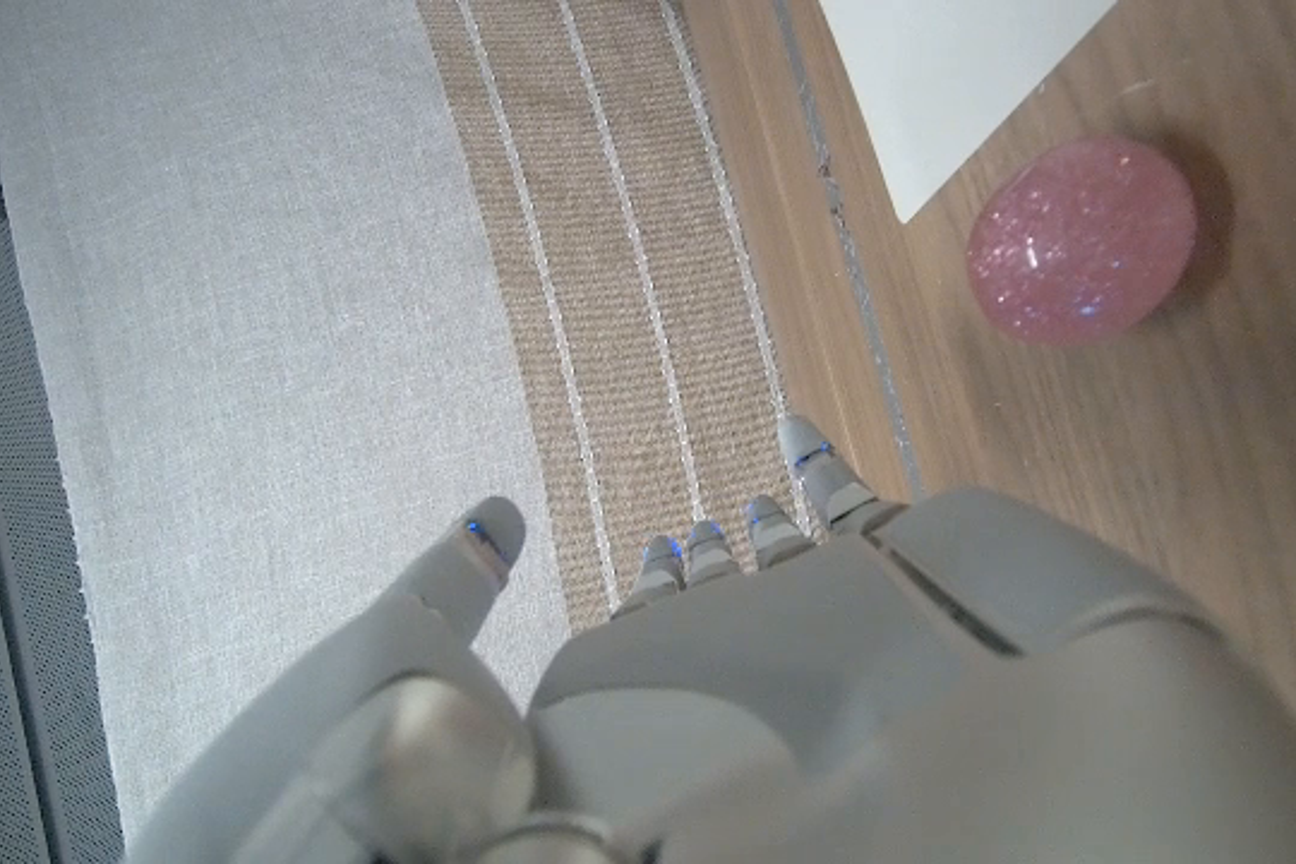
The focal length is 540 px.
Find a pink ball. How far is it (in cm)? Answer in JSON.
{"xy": [1083, 236], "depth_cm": 10.8}
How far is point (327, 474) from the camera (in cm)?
60.4
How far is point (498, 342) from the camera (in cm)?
60.2
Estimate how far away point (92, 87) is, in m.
0.65
